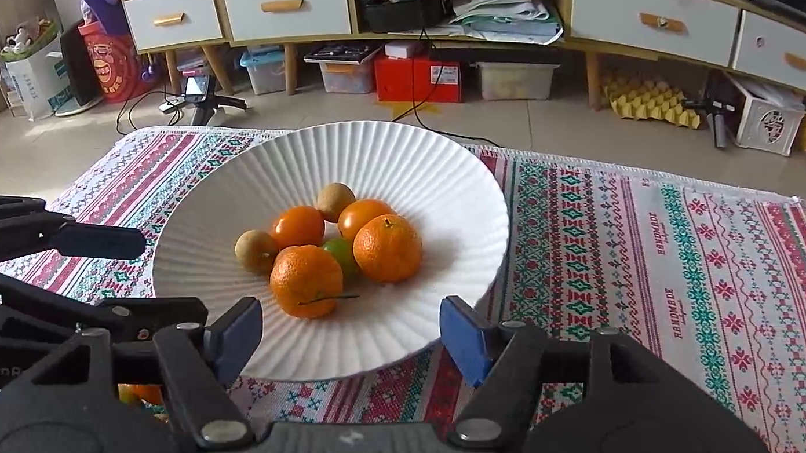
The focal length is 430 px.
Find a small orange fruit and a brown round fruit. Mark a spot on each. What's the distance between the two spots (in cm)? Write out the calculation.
Small orange fruit: pixel (387, 244), depth ≈ 22.0 cm
Brown round fruit: pixel (336, 196), depth ≈ 27.6 cm
Difference in the image plane ≈ 3.8 cm
Depth difference = 27.6 − 22.0 = 5.6 cm
Straight-line distance = √(difference in the image plane² + depth difference²) = √(3.8² + 5.6²) = 6.8 cm
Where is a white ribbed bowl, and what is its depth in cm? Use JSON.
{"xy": [429, 178], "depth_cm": 27.9}
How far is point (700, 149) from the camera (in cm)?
82.8
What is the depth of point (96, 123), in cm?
137.1
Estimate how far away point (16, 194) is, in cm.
111.1
